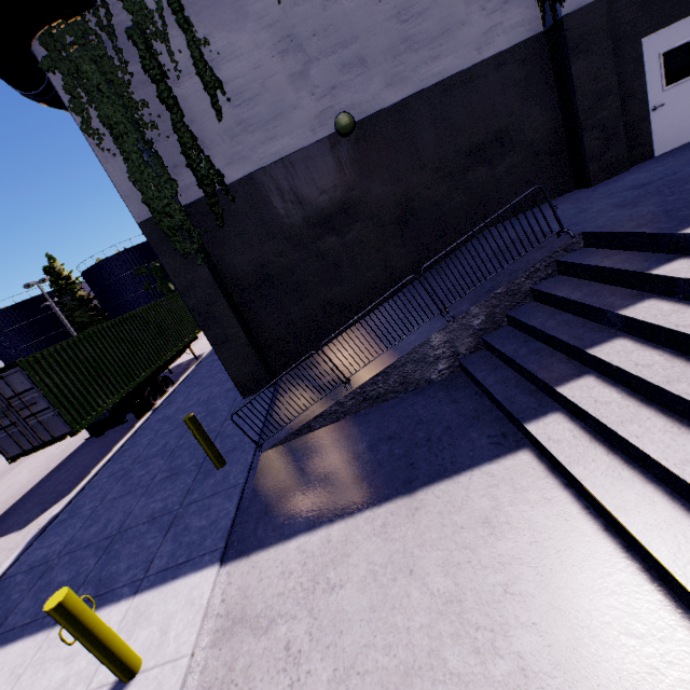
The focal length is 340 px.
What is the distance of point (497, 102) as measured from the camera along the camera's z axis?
793cm

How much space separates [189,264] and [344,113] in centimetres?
487

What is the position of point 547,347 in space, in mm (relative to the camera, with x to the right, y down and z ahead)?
(2856, 38, 4875)

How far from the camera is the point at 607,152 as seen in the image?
7.93 metres

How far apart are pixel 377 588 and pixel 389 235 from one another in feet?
24.6

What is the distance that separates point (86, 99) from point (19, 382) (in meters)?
7.05

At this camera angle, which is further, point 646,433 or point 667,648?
point 646,433

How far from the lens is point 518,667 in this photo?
2.41 m

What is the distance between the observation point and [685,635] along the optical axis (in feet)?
7.30

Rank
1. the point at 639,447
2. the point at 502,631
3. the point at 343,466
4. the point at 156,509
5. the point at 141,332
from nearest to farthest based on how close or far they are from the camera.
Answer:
1. the point at 502,631
2. the point at 639,447
3. the point at 343,466
4. the point at 156,509
5. the point at 141,332

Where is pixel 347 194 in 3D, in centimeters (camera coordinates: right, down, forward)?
(7, -365, 838)

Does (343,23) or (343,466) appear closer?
(343,466)

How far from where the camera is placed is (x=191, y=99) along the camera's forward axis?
759 cm

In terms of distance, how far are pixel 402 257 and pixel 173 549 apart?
767 cm

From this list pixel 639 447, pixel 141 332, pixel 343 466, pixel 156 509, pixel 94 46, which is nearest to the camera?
pixel 639 447

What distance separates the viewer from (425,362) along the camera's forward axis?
6102 mm

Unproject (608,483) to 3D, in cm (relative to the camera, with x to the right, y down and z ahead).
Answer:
(233, 123, 305)

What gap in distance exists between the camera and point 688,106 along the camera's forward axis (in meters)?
7.95

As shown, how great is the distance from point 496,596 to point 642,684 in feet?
3.05

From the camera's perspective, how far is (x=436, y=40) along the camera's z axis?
24.6 feet

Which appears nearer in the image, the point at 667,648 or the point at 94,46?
the point at 667,648

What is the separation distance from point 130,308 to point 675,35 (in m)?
61.0

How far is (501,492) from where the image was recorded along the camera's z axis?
3.69m
